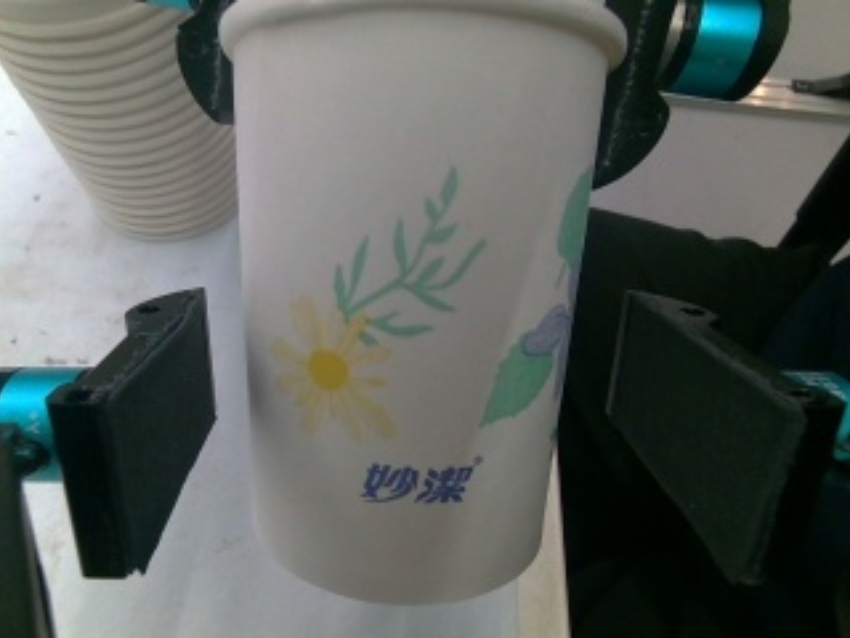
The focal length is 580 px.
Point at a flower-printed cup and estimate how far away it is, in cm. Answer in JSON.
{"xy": [410, 307], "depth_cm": 7.3}
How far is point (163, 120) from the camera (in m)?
0.186
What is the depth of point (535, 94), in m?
0.067
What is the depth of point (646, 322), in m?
0.096
